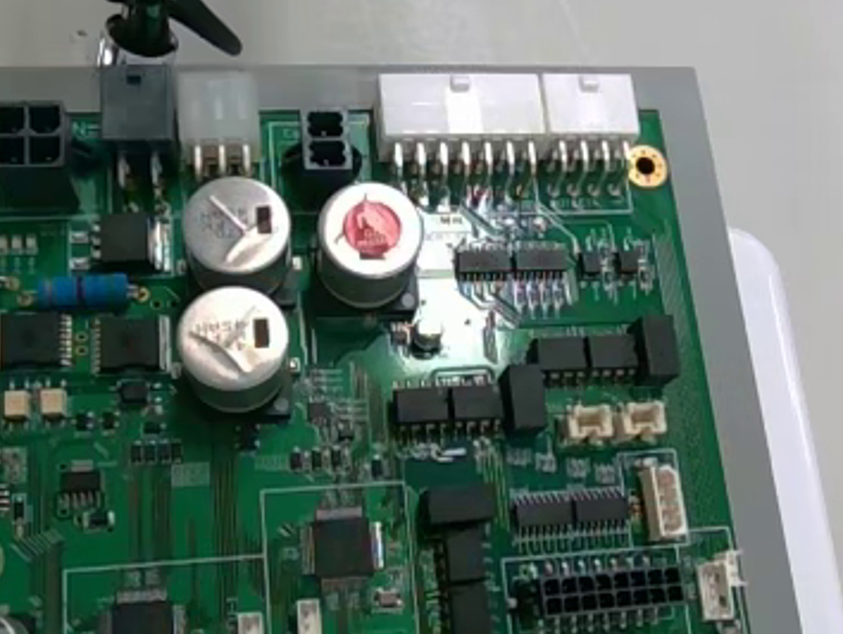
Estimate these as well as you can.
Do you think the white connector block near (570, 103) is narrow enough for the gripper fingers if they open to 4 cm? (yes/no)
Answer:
yes
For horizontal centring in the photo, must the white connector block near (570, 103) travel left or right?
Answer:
left
